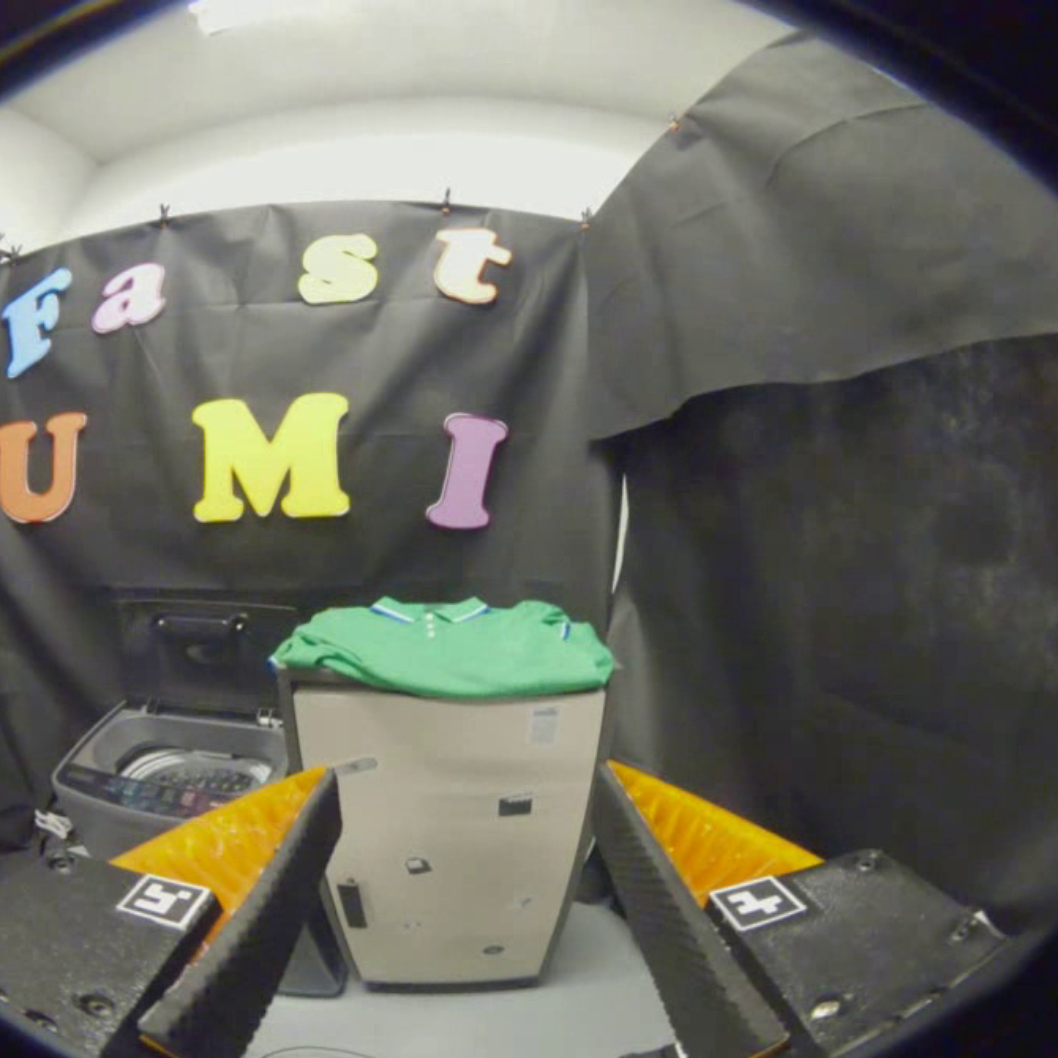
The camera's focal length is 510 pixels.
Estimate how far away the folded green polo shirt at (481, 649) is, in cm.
62.0
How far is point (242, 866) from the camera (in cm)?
8.6
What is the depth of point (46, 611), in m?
0.966
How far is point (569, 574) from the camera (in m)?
1.167
